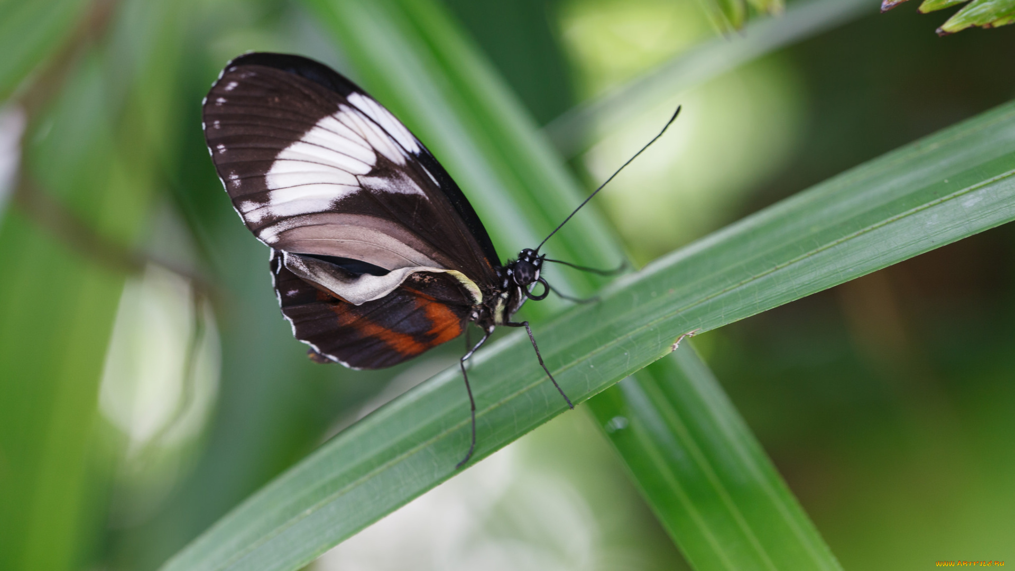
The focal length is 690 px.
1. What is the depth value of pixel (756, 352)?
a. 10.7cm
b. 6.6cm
a
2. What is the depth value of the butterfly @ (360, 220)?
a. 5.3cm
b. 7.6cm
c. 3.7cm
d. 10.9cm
b
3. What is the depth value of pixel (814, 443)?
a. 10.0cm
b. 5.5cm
a
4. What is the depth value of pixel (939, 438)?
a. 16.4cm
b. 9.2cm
b
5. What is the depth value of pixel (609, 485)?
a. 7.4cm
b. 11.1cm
b
